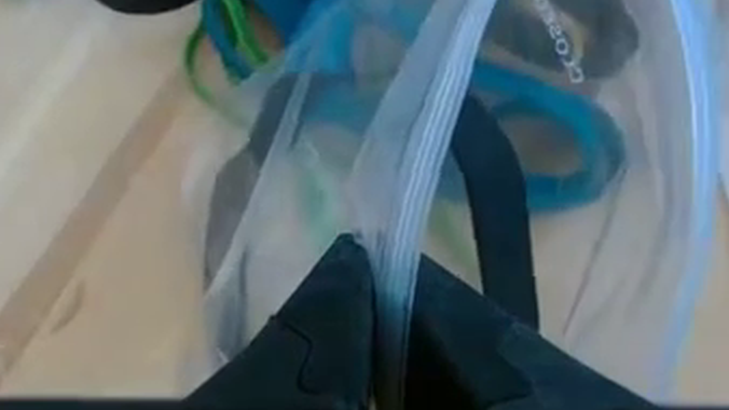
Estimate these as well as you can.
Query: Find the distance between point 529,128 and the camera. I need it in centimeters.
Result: 23.8 cm
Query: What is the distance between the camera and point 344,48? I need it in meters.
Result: 0.226 m
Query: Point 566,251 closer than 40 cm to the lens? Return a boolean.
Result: true
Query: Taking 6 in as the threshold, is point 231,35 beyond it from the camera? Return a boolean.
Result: true
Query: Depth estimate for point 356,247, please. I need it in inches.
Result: 4.0 in
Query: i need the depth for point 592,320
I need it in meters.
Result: 0.227 m
